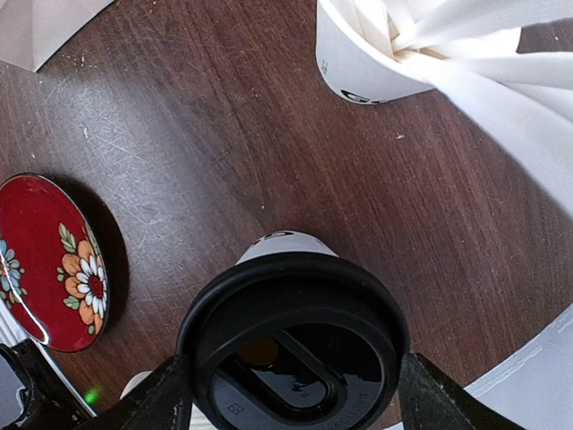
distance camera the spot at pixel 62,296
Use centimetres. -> Its depth is about 20.3 cm.
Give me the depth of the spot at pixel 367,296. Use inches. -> Approximately 3.8 in.
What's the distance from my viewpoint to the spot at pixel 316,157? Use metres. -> Approximately 0.199 m.
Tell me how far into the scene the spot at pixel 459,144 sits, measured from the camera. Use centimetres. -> I'd estimate 19.8 cm.
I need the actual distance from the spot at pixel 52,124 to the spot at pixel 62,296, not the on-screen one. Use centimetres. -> Approximately 14.5 cm.
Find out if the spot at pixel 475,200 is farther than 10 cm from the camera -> Yes
